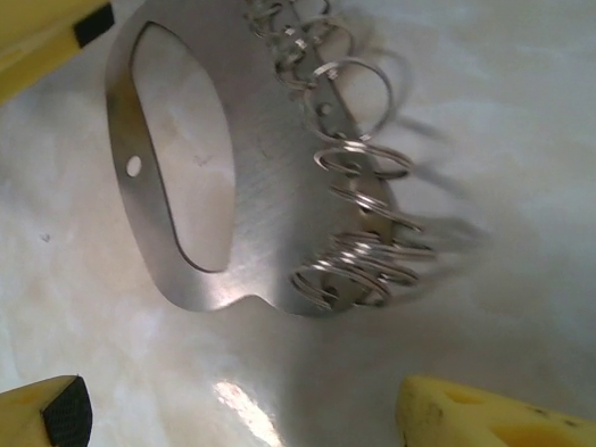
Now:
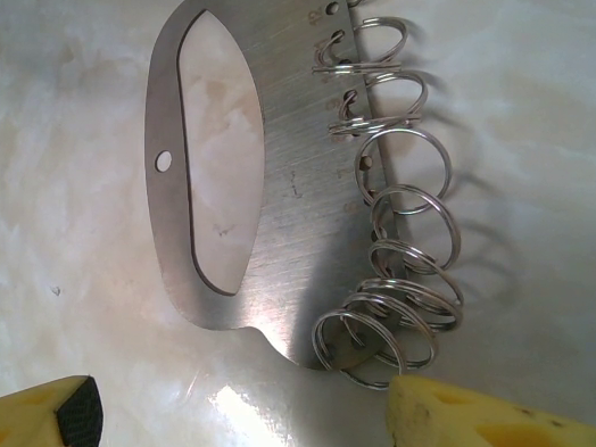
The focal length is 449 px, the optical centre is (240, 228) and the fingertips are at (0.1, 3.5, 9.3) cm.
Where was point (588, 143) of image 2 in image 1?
[546, 39]
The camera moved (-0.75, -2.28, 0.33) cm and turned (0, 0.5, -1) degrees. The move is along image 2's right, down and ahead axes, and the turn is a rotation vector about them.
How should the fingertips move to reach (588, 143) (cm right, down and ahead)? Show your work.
Same point in image 1: (546, 39)
Lens distortion: small
With the camera's turn undone = (546, 39) rotated by (0, -0.5, 1) degrees = (544, 45)
Disparity in y = 45 - 143 = -98 px
Pixels from centre = 45 - 228 = -183 px
Depth = (focal length * move down - pixels from centre * move ahead) / disparity = (449 * (-2.28) - (-183) * 0.33) / (-98) = (-1023.72 - (-60.39)) / (-98) = -963.33 / (-98) = 9.8 cm
Right of the camera = (x - centre x) * depth / focal length = (588 - 240) * 9.8 / 449 = 7.6 cm
Down from the camera = (y - centre y) * depth / focal length = (143 - 228) * 9.8 / 449 = -1.9 cm
Offset = (right, down, depth) - fingertips = (7.6, -1.9, 9.8) - (0.1, 3.5, 9.3) = (7.5, -5.4, 0.5) cm
If I closed now, would that point be between the fingertips? no
